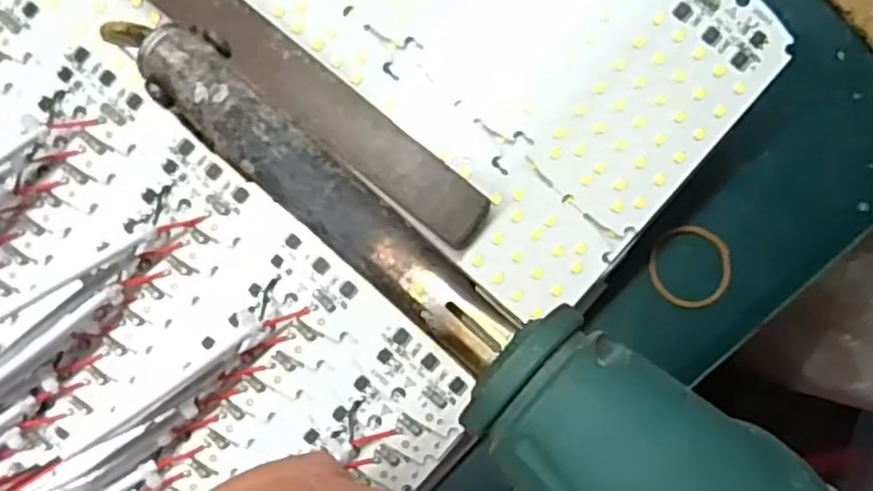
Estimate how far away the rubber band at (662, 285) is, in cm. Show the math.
Endpoints: (646, 267), (733, 267)
Real span ≈ 3.4 cm
Span in pixels = 733 − 646 = 87 px
Focal length ≈ 740 px
Depth = focal length × real span / span in pixels = 740 × 3.4 / 87 = 28.9 cm
